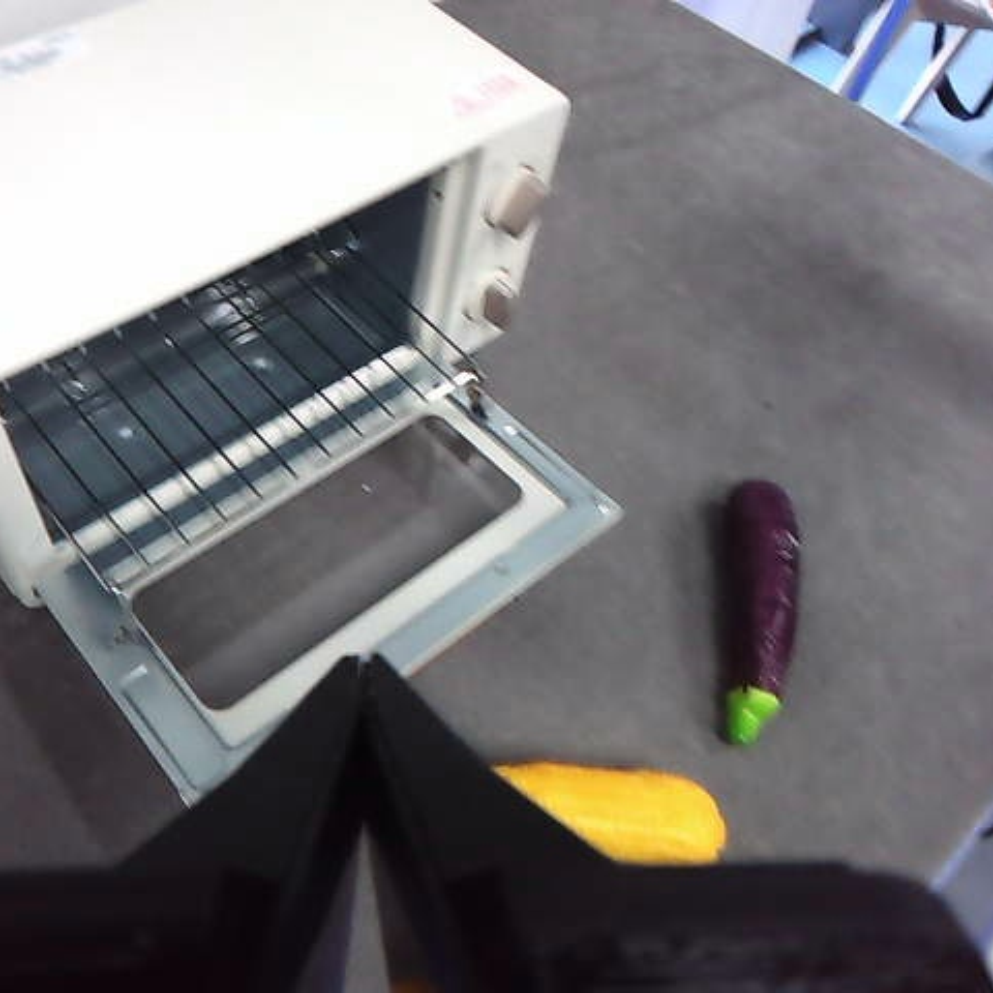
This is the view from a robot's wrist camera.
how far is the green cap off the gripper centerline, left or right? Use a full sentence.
To line the gripper up with the green cap, it needs to move 207 millimetres to the right.
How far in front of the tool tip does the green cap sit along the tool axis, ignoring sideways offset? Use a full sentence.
Projected onto the approach axis, the distance from the fingertips to the green cap comes to 328 millimetres.
